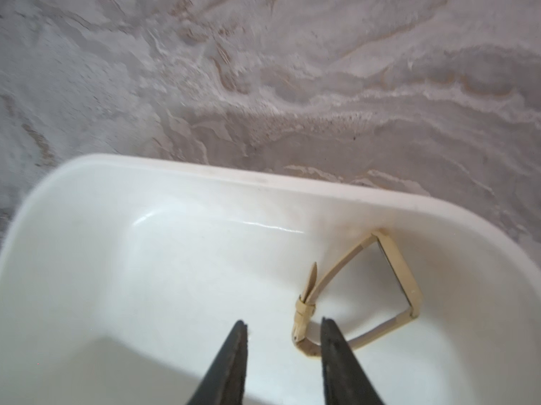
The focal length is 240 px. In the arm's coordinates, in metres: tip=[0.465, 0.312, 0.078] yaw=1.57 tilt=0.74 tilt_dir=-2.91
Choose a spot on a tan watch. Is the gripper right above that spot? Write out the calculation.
Tan watch: at (306, 302)
Where the gripper would land: (302, 314)
Gap right in the picture: about 0.002 m
Gap up in the picture: about 0.006 m
Picture right, in the arm's axes = (cos(yaw), sin(yaw)) = (cos(1.57), sin(1.57)) = (0.001, 1.000)
Picture up, in the arm's axes = (-sin(yaw), cos(yaw)) = (-1.000, 0.001)
Move = gap right * picture right + gap up * picture up = 0.002 * (0.001, 1.000) + 0.006 * (-1.000, 0.001) = (-0.006, 0.002) m
Goal = tip + move = (0.465, 0.312) + (-0.006, 0.002) = (0.459, 0.314) m
Length of the move = sqrt((-0.006)^2 + 0.002^2) = 0.006 m
Lined up (within 0.02 m)? 0.006 < 0.02, so yes
